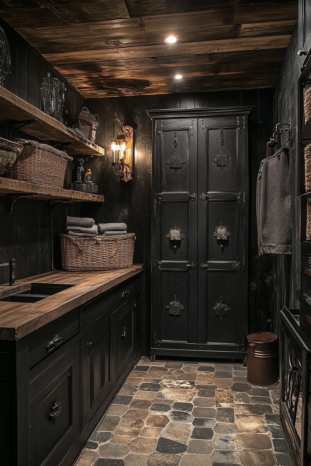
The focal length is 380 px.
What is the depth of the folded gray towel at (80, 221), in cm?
337.1
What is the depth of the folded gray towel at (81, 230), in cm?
335.2
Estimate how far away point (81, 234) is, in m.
3.31
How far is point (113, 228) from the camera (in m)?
3.51
